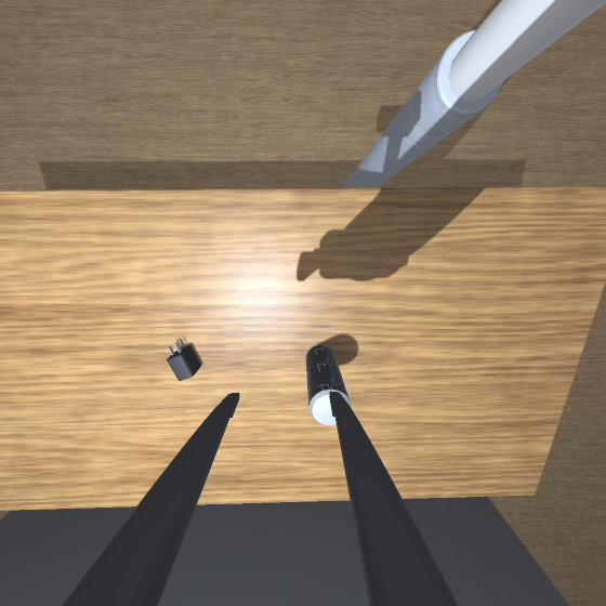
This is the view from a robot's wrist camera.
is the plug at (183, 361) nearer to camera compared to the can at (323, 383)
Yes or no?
no

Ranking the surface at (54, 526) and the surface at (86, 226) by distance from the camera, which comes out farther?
the surface at (54, 526)

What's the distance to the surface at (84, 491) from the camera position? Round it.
48 cm

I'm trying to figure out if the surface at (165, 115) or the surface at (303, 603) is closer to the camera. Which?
the surface at (303, 603)

